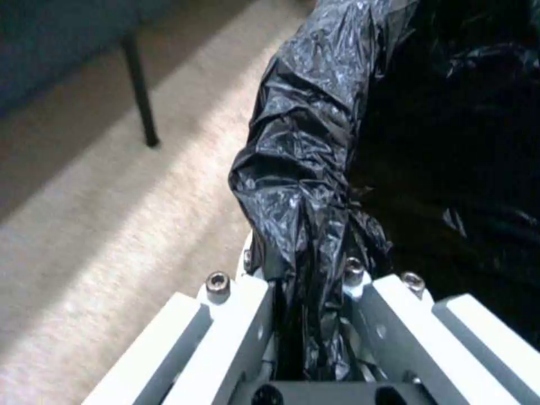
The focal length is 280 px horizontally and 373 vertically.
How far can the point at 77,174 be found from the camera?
0.512 meters

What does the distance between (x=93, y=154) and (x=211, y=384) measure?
1.955 ft

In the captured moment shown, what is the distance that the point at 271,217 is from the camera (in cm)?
9.7

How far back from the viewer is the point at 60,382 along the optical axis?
13.41 inches

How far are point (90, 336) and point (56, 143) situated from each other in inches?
13.32

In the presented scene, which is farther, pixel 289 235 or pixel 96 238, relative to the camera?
pixel 96 238

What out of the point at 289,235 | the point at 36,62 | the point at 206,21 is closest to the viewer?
the point at 289,235

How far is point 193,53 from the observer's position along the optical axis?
0.769 m

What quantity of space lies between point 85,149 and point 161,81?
0.225 metres

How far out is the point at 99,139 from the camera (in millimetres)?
564

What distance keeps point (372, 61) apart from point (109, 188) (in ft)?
1.644

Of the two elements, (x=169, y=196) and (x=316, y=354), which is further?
(x=169, y=196)

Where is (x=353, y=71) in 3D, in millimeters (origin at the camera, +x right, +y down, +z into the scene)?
(41, -47, 132)

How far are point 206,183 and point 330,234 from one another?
0.463 meters

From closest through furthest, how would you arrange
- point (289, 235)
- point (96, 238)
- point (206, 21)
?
point (289, 235) → point (96, 238) → point (206, 21)

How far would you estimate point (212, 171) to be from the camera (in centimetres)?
55.1

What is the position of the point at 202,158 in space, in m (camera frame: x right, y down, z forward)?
(-0.137, -0.066, 0.567)

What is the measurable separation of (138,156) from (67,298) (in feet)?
0.778

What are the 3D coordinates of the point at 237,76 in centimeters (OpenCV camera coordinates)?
(-8.3, -24.9, 73.1)

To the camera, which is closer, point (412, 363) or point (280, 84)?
point (412, 363)

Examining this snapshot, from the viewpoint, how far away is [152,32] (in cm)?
80.2

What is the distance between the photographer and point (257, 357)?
0.082 m

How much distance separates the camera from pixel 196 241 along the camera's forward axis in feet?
1.531
